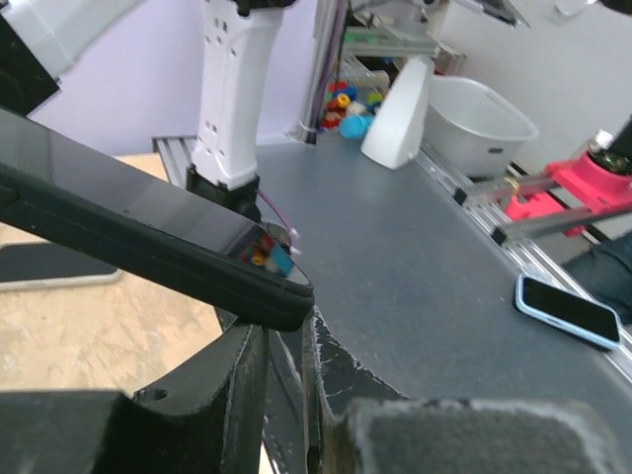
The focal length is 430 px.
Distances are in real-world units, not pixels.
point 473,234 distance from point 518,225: 84 mm.
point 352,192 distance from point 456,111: 600 mm.
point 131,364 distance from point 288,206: 354 mm.
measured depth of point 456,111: 1207 mm.
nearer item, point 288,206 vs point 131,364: Point 131,364.
